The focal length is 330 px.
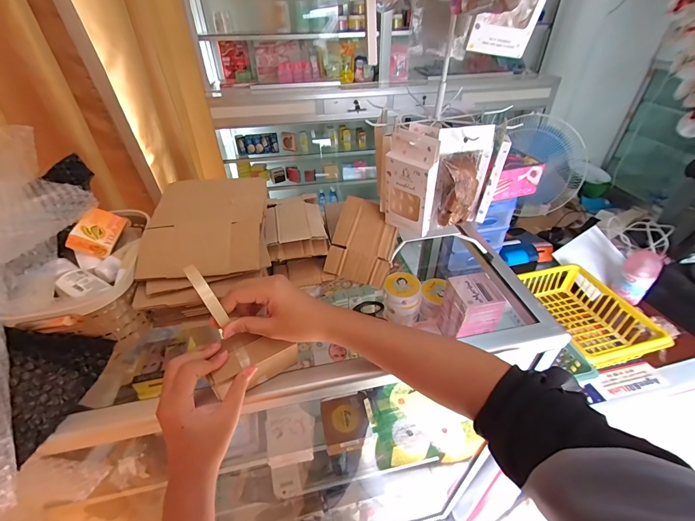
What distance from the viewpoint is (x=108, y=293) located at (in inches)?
16.32

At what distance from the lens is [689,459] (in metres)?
1.300

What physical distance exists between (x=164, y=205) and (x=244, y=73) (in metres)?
1.600

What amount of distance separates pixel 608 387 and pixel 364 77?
5.805 ft

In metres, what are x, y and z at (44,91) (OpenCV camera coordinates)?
(-0.575, -0.320, 0.627)

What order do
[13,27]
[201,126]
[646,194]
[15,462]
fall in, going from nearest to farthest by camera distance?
[15,462]
[13,27]
[201,126]
[646,194]

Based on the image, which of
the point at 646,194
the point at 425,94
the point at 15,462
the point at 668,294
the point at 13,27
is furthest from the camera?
the point at 646,194

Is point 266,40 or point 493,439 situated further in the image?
point 266,40

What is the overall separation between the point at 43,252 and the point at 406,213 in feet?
1.636

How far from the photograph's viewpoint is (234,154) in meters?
2.064

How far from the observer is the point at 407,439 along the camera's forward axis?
1.289 m

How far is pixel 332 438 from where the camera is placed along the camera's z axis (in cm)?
55.6

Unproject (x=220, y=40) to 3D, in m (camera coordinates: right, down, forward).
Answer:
(-0.687, -1.190, 1.788)

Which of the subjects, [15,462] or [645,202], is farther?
[645,202]

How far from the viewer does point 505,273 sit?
0.542 meters

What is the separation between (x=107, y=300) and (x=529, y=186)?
75.9 cm

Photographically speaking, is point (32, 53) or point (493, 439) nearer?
point (493, 439)

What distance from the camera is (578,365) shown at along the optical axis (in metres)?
0.613

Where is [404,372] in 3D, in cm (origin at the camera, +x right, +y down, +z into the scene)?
(6.7, 13.0, 38.3)

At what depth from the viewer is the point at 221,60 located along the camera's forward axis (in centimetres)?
182.2

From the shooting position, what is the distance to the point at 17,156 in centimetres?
54.0

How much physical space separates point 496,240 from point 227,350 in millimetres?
659

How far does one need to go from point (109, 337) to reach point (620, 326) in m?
0.970
